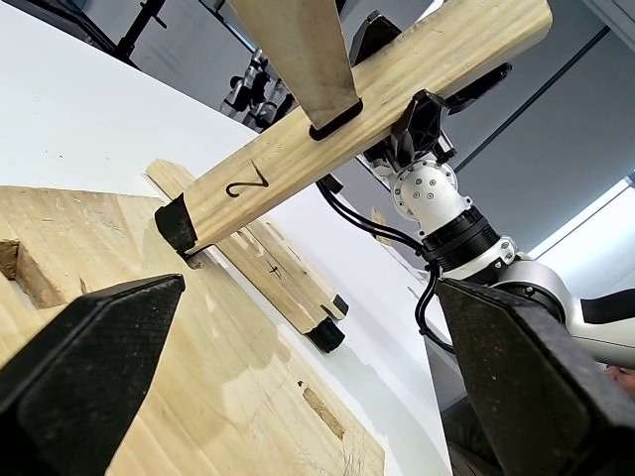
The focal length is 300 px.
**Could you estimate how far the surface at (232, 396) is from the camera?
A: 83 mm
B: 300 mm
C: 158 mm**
C: 158 mm

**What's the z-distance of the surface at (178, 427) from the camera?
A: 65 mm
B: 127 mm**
B: 127 mm

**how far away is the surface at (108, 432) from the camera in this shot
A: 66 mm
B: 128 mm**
A: 66 mm

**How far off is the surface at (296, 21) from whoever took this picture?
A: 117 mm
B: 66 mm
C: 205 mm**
A: 117 mm

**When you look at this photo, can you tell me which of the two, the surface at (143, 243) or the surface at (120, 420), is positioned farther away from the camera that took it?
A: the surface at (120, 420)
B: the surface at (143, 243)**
B: the surface at (143, 243)

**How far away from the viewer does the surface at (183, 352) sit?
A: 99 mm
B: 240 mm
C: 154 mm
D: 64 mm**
C: 154 mm

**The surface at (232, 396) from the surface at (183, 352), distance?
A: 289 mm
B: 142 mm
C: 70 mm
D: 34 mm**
D: 34 mm

